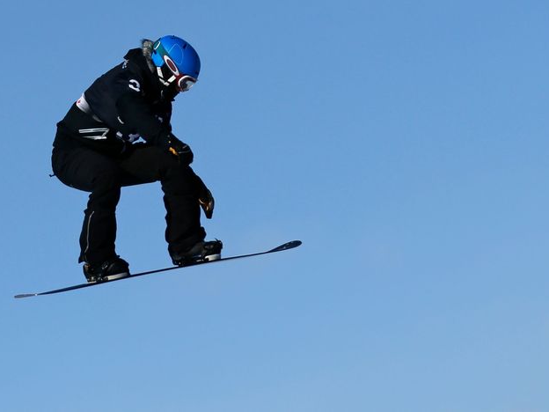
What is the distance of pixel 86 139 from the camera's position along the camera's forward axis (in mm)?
15906

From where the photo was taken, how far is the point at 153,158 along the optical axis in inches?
621

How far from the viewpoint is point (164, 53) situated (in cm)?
1504

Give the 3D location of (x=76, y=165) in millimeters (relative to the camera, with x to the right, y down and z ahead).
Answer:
(-2698, -559, 15749)

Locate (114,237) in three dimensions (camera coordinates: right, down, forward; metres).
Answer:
(-2.20, 0.43, 15.88)

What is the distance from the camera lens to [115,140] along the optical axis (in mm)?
15932

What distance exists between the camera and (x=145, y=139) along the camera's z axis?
14.9m

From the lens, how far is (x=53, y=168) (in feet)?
53.5

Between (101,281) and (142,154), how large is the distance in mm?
1824

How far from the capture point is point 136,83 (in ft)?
49.6

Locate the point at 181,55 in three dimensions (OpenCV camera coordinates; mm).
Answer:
(-1211, -1968, 15048)

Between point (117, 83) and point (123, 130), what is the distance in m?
0.63

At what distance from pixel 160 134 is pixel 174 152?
30 centimetres

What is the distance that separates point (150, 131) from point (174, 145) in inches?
13.9

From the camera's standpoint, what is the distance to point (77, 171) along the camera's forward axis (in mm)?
15726

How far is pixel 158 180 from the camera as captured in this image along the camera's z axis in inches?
629

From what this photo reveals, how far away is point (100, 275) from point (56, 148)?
196 cm

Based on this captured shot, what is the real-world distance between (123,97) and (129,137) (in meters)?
0.73
